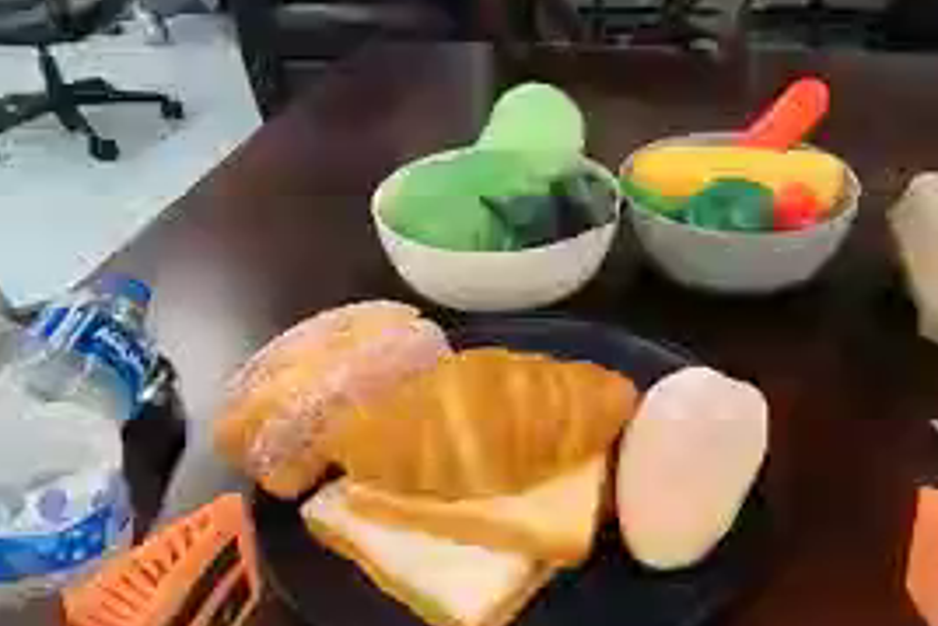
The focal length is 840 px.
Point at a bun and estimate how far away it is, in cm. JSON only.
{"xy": [687, 470], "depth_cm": 36.8}
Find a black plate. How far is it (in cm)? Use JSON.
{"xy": [638, 617], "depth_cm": 35.5}
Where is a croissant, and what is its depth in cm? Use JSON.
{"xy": [495, 414], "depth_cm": 35.4}
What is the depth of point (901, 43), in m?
3.175
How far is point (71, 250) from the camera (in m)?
2.065
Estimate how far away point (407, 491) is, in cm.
36.7
